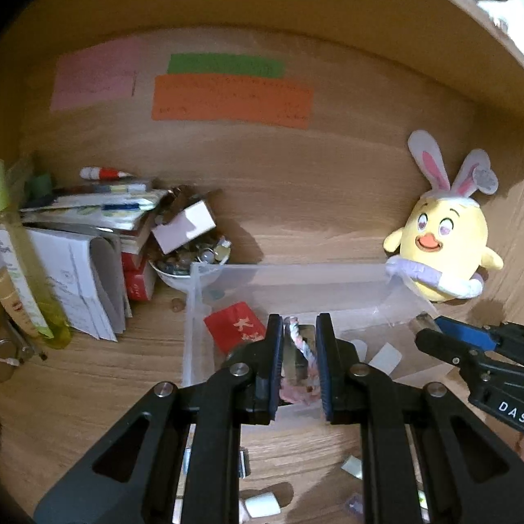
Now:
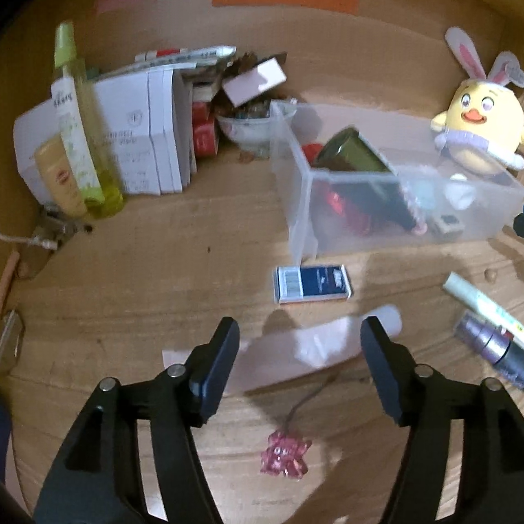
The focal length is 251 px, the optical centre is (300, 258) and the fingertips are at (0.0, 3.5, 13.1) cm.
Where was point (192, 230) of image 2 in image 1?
[124, 389]
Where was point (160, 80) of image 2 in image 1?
[80, 250]
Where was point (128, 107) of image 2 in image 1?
[59, 265]
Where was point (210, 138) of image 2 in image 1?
[142, 287]
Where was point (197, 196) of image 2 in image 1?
[130, 350]
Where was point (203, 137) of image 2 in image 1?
[135, 286]
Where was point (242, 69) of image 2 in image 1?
[173, 208]
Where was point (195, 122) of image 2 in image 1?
[126, 272]
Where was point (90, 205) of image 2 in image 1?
[42, 336]
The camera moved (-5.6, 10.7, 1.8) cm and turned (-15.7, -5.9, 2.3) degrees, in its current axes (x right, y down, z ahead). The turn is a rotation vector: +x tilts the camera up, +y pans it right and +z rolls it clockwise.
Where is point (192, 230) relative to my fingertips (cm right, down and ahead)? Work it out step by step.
Match in image 1: (124, 389)
Lens distortion: too large to triangulate
Depth by eye ≈ 20.5 cm
Right of the camera ≈ -9.5 cm
Down from the camera ≈ -2.5 cm
Offset = (right, down, depth) - fingertips = (-9.5, -2.5, 20.5) - (0.0, 3.5, 13.1) = (-9.5, -6.0, 7.4) cm
Between the fingers? no
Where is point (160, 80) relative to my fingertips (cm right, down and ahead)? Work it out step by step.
Match in image 1: (80, 250)
Lens distortion: too large to triangulate
Depth by eye ≈ 14.7 cm
Right of the camera ≈ -11.9 cm
Down from the camera ≈ -15.1 cm
Offset = (right, down, depth) - fingertips = (-11.9, -15.1, 14.7) - (0.0, 3.5, 13.1) = (-11.9, -18.6, 1.6) cm
Between the fingers? no
